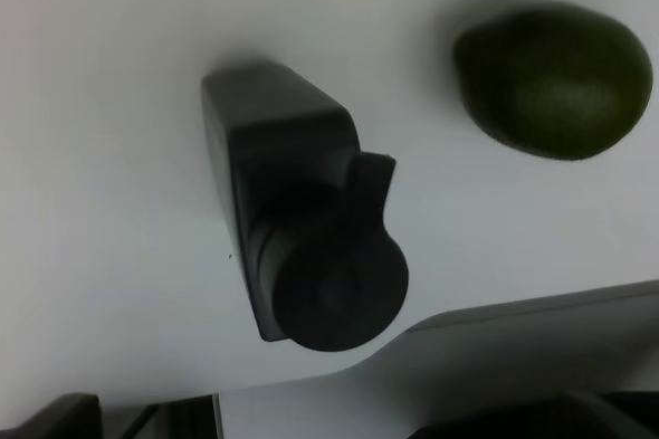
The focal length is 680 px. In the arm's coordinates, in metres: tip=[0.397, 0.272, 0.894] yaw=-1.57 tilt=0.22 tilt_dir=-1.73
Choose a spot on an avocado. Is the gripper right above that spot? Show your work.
Avocado: at (553, 83)
Spot straight below the gripper: (276, 285)
Offset right in the image ≈ 0.117 m
Offset up in the image ≈ 0.029 m
Image right, in the arm's axes = (cos(yaw), sin(yaw)) = (cos(-1.57), sin(-1.57)) = (0.001, -1.000)
Image up, in the arm's axes = (-sin(yaw), cos(yaw)) = (1.000, 0.001)
Move = offset right · image right + offset up · image up = 0.117 · (0.001, -1.000) + 0.029 · (1.000, 0.001) = (0.029, -0.117) m
Goal = tip + move = (0.397, 0.272) + (0.029, -0.117) = (0.426, 0.155) m
Length of the move = √(0.029² + (-0.117)²) = 0.121 m
Lined up (within 0.02 m)? 0.121 ≥ 0.02, so no
